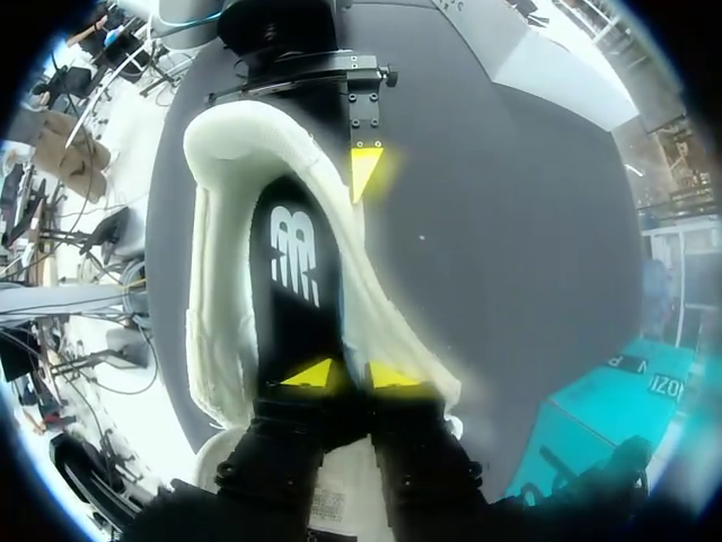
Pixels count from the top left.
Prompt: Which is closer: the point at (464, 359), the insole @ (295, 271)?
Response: Pretty sure it's the insole @ (295, 271).

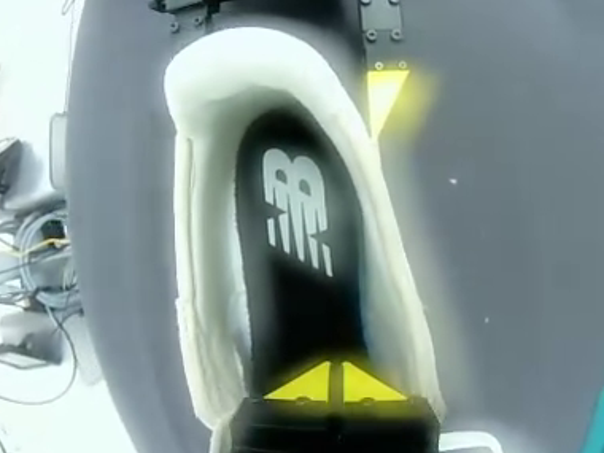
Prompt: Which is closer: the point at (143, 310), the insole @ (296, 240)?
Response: Pretty sure it's the insole @ (296, 240).

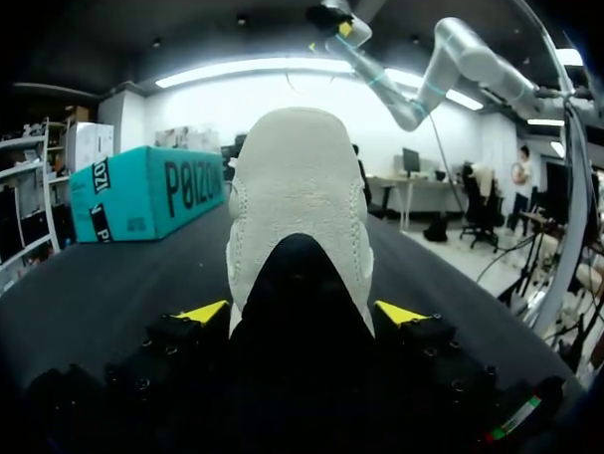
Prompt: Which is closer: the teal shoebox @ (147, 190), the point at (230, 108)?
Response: Pretty sure it's the teal shoebox @ (147, 190).

